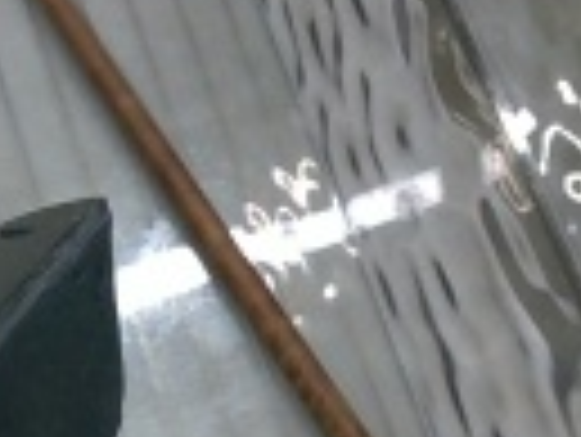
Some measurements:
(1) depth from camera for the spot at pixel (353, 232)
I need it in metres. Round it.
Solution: 0.21 m
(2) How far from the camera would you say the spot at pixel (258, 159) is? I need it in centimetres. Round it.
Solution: 21 cm
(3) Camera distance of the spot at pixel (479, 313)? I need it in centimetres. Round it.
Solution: 17 cm
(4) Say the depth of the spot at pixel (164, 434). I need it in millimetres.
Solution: 190 mm
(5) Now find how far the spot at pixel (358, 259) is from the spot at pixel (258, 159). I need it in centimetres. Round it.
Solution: 3 cm
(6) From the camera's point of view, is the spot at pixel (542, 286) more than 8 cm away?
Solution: yes
